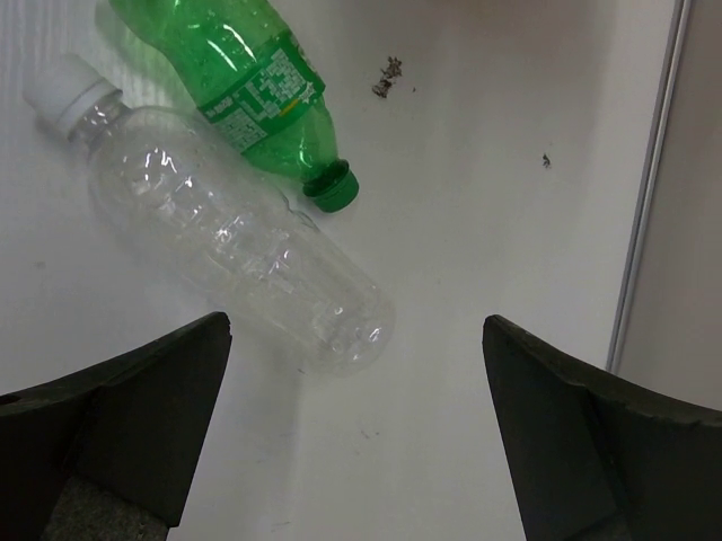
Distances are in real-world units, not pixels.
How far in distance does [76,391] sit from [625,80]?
0.49 m

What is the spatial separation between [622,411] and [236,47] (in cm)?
20.1

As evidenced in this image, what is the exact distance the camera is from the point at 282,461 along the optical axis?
305 millimetres

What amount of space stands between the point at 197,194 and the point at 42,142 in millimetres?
74

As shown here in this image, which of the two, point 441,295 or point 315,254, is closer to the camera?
point 315,254

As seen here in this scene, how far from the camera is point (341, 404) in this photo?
320mm

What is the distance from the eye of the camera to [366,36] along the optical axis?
0.28 m

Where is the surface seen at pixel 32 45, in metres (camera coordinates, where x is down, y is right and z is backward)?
(-0.103, -0.157, -0.203)

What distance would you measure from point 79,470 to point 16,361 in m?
0.20

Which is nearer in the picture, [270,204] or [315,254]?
[270,204]

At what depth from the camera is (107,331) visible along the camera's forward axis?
23.9 centimetres

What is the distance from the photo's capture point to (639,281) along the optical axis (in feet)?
1.58

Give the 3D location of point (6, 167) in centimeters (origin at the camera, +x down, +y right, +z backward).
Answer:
(-4.7, -17.2, -20.6)

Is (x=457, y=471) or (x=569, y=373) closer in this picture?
(x=569, y=373)

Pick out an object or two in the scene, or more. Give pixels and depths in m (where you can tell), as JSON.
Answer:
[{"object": "white-capped clear bottle", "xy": [227, 225]}, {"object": "green bottle", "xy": [254, 73], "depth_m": 0.201}]

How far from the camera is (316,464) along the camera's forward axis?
319 mm

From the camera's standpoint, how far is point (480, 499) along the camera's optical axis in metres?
0.41

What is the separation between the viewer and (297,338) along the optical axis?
0.29 meters
